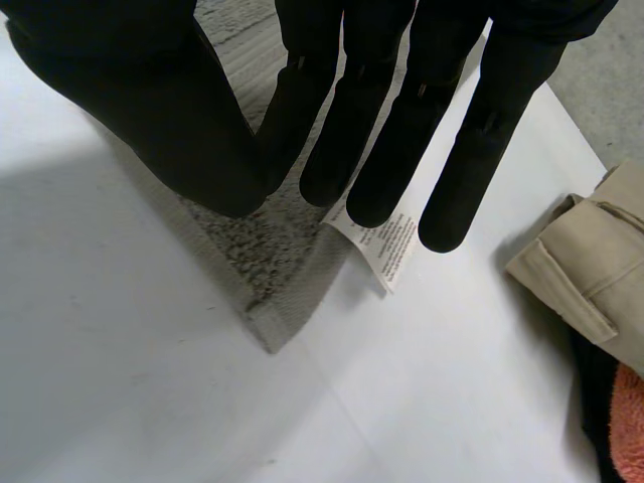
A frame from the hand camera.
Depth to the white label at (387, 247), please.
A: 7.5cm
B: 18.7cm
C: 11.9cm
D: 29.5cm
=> B
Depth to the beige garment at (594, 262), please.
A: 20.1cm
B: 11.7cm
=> A
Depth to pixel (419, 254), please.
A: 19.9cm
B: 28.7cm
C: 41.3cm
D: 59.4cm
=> A
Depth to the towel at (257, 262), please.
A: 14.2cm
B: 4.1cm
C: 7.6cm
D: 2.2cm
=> A
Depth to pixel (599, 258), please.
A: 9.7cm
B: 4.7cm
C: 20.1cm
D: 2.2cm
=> C
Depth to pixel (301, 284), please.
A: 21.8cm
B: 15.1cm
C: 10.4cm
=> B
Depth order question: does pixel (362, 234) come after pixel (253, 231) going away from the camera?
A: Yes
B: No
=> A
